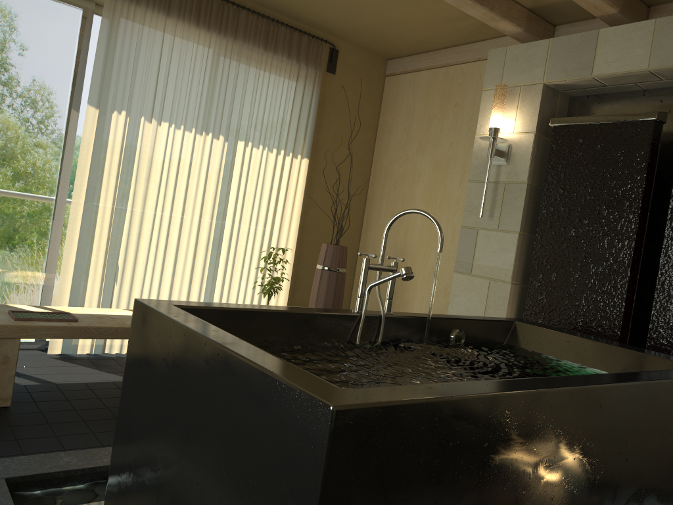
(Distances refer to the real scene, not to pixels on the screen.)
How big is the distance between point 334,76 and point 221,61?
3.43ft

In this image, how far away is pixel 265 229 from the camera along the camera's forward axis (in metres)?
4.57

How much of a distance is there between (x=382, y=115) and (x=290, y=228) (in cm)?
136

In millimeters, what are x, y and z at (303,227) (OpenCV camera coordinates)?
(-271, -131, 4846)

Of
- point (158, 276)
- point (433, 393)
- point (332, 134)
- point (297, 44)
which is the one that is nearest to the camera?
point (433, 393)

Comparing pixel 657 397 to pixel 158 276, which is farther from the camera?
pixel 158 276

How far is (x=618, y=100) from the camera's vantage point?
348 centimetres

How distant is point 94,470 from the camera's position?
213cm

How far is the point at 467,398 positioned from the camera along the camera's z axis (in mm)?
1283

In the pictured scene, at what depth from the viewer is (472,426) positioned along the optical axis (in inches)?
51.3

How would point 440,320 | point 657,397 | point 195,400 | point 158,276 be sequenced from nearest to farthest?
point 195,400
point 657,397
point 440,320
point 158,276

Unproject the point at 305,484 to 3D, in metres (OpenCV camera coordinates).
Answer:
(-0.06, 0.45, 1.09)

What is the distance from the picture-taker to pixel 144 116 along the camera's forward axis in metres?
3.92

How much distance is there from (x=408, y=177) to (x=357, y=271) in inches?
38.4

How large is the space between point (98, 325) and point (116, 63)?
5.82 ft

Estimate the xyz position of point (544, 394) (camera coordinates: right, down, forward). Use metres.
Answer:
(0.53, 0.38, 1.47)

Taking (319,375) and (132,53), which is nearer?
(319,375)

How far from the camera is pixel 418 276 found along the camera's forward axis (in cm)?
463

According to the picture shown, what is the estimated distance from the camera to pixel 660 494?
198cm

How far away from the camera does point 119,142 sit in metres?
3.84

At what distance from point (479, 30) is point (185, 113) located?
2182 millimetres

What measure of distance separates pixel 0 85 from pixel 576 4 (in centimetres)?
355

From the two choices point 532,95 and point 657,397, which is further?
point 532,95
